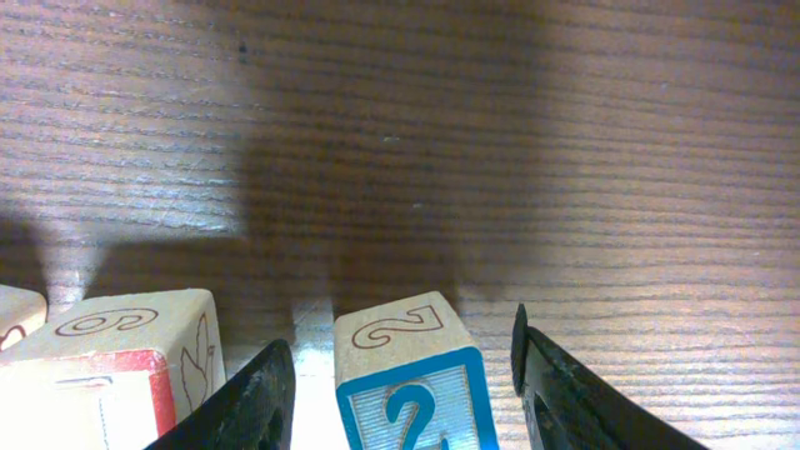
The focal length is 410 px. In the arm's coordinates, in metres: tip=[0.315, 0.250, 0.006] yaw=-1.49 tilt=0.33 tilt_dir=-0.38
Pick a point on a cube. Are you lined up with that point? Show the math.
Cube: at (413, 393)
Where the gripper would land: (395, 371)
Offset right in the picture: about 0.000 m
Offset up in the picture: about 0.004 m
Picture right, in the arm's axes = (cos(yaw), sin(yaw)) = (cos(-1.49), sin(-1.49)) = (0.081, -0.997)
Picture up, in the arm's axes = (-sin(yaw), cos(yaw)) = (0.997, 0.081)
Move = offset right * picture right + offset up * picture up = 0.000 * (0.081, -0.997) + 0.004 * (0.997, 0.081) = (0.004, 0.000) m
Goal = tip + move = (0.315, 0.250) + (0.004, 0.000) = (0.319, 0.250) m
Length of the move = sqrt(0.004^2 + 0.000^2) = 0.004 m
Lined up (within 0.02 m)? 0.004 < 0.02, so yes
